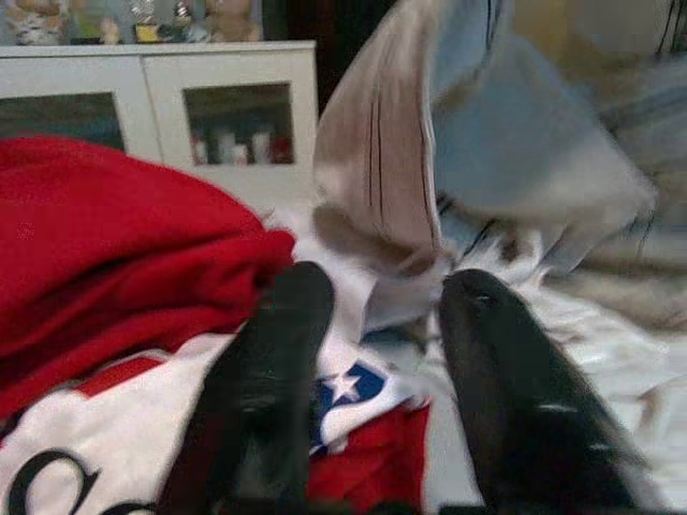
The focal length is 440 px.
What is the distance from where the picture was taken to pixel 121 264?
140 millimetres

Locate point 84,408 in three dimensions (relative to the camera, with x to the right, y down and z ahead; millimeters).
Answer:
(-69, 40, 117)

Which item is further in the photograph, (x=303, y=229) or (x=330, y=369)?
(x=303, y=229)

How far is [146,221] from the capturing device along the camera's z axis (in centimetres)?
14.9

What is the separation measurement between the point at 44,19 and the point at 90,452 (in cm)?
125.1

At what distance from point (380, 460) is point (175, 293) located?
0.091 metres

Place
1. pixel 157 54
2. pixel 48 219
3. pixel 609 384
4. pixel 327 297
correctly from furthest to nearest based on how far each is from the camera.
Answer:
pixel 157 54
pixel 609 384
pixel 48 219
pixel 327 297

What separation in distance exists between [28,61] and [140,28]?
363mm

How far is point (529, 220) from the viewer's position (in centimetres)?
24.5

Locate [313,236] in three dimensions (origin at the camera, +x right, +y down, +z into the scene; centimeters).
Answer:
(-1.7, -1.2, 24.8)

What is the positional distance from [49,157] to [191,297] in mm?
74

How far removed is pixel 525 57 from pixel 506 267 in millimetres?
109

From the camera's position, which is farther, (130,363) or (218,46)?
(218,46)

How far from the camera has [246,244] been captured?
0.167 m

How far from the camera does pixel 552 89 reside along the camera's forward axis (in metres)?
0.213

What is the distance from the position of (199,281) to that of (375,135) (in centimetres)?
9.2

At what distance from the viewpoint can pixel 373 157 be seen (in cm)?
19.1

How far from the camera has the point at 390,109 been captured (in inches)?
6.61

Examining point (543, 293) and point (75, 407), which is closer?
point (75, 407)

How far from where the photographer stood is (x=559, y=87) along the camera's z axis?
0.698ft

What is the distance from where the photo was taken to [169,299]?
0.504 ft

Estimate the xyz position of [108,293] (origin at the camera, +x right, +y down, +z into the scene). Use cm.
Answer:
(-7.3, 1.1, 13.7)

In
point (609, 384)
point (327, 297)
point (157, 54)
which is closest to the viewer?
point (327, 297)
